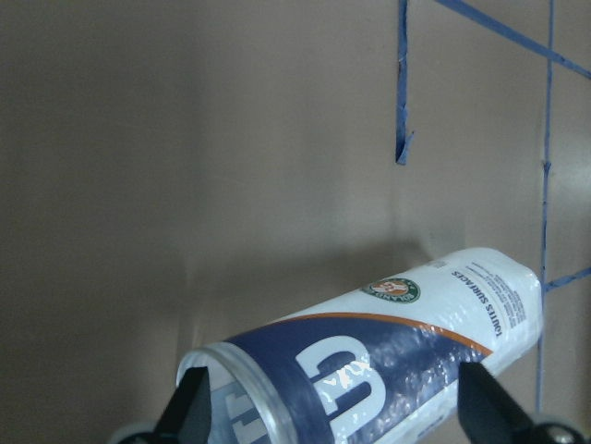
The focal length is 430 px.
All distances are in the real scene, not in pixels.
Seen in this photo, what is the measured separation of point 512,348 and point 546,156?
27.6cm

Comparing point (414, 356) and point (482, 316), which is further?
point (482, 316)

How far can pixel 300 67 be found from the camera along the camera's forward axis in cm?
22.1

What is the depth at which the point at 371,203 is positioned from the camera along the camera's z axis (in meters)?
0.263

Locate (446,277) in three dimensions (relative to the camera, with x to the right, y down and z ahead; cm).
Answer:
(7.8, 3.0, 22.6)

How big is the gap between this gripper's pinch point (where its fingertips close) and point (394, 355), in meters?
0.030

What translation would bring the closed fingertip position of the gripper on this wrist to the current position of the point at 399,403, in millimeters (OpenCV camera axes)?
(27, 13, 7)

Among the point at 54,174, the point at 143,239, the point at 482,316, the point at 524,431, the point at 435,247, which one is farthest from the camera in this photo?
the point at 435,247

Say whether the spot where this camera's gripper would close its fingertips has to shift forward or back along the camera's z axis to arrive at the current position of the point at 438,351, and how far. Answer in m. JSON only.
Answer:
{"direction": "forward", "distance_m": 0.029}

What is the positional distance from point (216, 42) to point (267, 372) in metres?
0.141

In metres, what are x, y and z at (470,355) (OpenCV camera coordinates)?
(0.081, 0.064, 0.202)

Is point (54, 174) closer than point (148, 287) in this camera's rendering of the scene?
Yes

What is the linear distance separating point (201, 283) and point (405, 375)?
9.5cm

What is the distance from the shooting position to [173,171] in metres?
0.181

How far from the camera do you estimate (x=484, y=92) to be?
0.344 metres

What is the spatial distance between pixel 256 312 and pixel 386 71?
0.544ft

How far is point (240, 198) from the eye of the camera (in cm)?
20.2

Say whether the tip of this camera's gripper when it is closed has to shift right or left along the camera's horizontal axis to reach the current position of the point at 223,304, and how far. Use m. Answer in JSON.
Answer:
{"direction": "left", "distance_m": 0.048}

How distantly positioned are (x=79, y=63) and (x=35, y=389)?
11.8 cm

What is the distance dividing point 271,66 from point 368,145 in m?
0.080

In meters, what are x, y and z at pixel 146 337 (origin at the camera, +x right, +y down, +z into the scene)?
(-0.063, 0.048, 0.177)

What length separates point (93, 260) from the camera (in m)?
0.162

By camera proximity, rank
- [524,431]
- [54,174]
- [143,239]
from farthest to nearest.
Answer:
[143,239] > [54,174] > [524,431]

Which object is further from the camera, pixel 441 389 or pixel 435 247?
pixel 435 247

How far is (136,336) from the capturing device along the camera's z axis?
0.174 metres

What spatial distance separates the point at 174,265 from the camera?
0.183 metres

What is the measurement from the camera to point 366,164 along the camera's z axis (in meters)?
0.258
